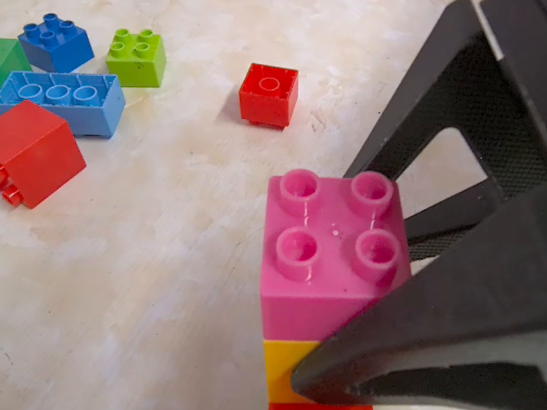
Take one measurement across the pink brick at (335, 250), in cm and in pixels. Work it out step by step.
Actual span ≈ 3.5 cm
Endpoints: (334, 331), (336, 179)
Apparent span = √((336 - 334)² + (331 - 179)²) = 152 px
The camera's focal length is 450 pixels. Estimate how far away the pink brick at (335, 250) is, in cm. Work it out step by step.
Distance from the camera = focal length × actual span / apparent span = 450 × 3.5 / 152 = 10.4 cm
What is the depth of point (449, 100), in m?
0.10
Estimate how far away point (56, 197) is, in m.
0.25
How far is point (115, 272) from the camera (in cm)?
22.6
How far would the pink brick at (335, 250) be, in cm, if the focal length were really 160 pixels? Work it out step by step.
Distance from the camera = focal length × actual span / apparent span = 160 × 3.5 / 152 = 3.7 cm
